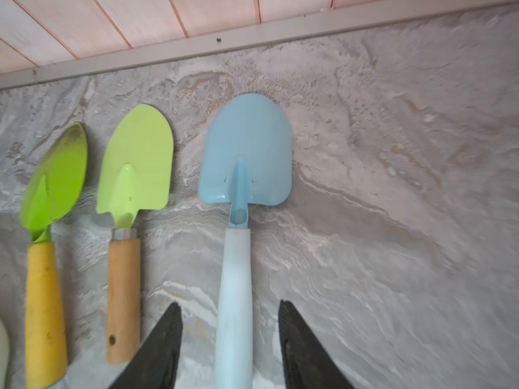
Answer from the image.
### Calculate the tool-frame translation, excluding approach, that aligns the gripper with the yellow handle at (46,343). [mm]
140mm left, then 81mm down

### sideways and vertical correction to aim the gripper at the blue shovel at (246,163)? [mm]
8mm right, then 37mm up

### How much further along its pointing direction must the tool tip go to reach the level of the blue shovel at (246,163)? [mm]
about 77mm

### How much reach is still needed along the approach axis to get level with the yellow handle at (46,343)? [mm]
about 35mm

